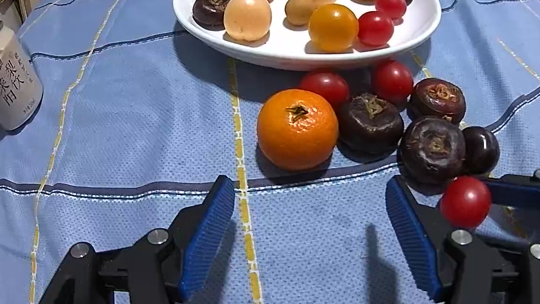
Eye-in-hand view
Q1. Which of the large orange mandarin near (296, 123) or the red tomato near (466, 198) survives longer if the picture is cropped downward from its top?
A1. The red tomato

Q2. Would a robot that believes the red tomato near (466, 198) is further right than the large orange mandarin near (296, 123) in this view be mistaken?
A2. No

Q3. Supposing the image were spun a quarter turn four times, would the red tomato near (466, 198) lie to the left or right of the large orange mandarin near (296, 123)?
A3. Right

